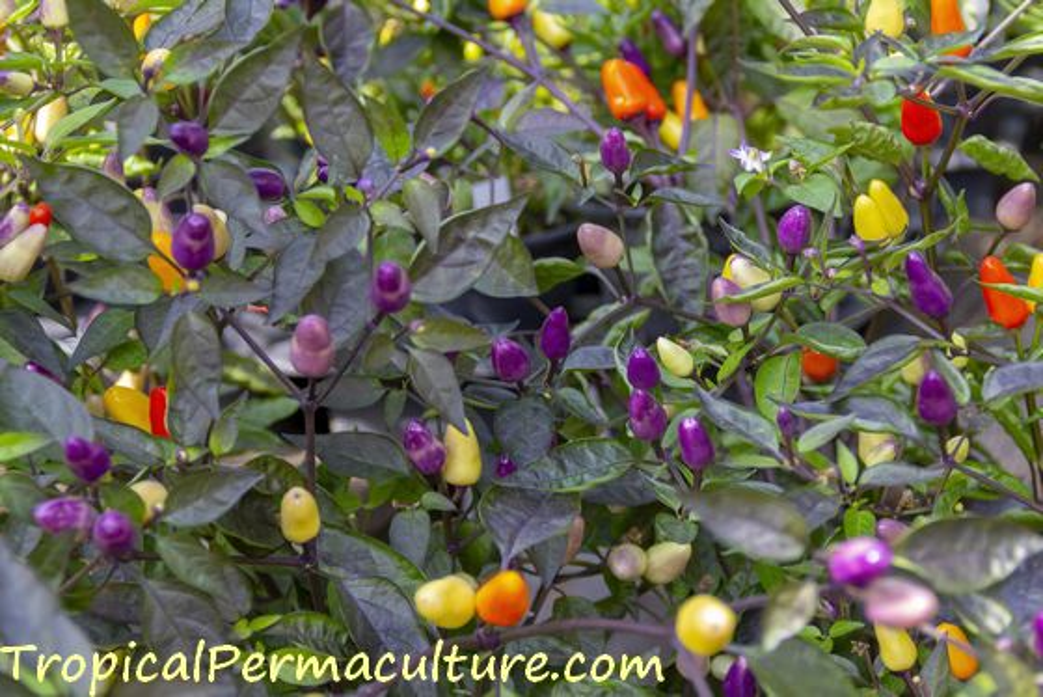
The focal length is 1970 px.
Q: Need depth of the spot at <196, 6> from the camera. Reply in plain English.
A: The z-distance from the camera to the spot at <196, 6> is 0.582 metres.
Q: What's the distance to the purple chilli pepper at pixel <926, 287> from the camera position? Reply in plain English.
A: Along the camera's viewing axis, the purple chilli pepper at pixel <926, 287> is 0.573 metres out.
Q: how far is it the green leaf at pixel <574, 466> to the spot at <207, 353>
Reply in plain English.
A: A straight line from the green leaf at pixel <574, 466> to the spot at <207, 353> would be 0.115 metres long.
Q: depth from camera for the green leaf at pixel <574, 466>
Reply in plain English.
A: The green leaf at pixel <574, 466> appears at a camera distance of 0.580 metres.
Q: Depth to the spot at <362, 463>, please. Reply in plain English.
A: The image puts the spot at <362, 463> at a depth of 0.606 metres.
